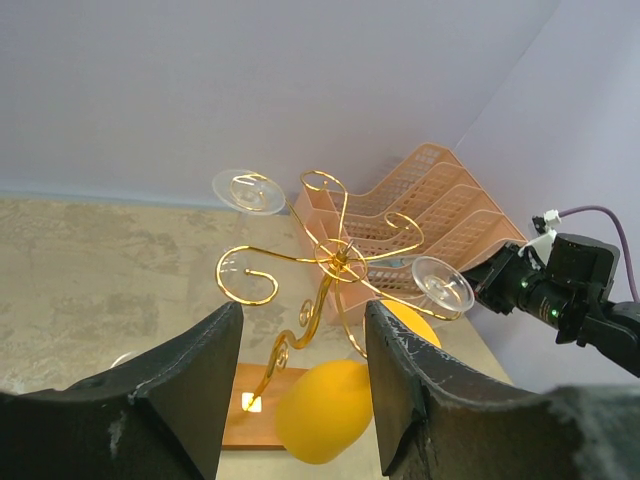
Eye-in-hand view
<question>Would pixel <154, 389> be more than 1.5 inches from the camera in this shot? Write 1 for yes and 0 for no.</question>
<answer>1</answer>
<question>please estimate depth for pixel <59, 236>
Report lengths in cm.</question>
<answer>63.7 centimeters.</answer>
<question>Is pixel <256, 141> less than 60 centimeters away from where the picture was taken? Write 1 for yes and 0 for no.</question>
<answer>0</answer>
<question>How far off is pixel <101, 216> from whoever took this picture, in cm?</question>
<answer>70.2 centimeters.</answer>
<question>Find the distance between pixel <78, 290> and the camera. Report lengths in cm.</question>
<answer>58.4 centimeters.</answer>
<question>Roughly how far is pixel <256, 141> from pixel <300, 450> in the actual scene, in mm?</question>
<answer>614 millimeters.</answer>
